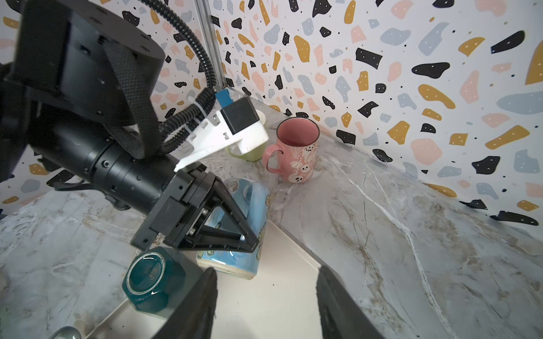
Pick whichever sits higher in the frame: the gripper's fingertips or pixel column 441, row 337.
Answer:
In the frame, the gripper's fingertips appear higher than pixel column 441, row 337.
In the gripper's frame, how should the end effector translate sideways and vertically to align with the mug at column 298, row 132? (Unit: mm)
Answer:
The gripper should go 75mm right and 37mm down.
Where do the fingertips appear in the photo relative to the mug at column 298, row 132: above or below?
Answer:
The fingertips appear below the mug at column 298, row 132 in the photo.
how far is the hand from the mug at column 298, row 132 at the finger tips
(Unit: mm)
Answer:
The gap is 360mm.
